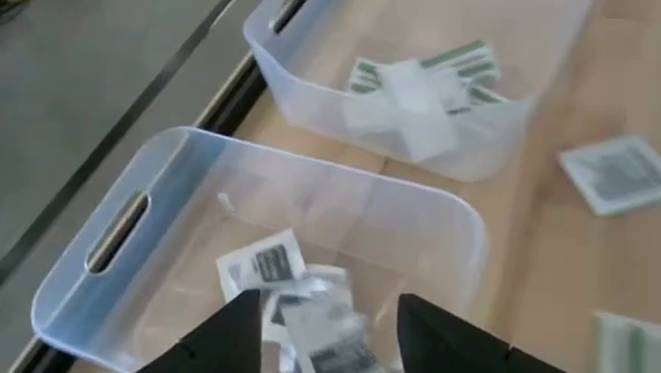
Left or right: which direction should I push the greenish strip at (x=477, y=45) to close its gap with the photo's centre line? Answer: left
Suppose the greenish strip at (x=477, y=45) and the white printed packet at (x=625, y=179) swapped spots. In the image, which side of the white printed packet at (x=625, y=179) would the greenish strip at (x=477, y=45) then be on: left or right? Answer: right
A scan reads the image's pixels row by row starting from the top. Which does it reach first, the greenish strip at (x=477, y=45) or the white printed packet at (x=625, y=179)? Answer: the greenish strip
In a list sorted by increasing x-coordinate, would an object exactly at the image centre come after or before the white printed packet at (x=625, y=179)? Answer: before
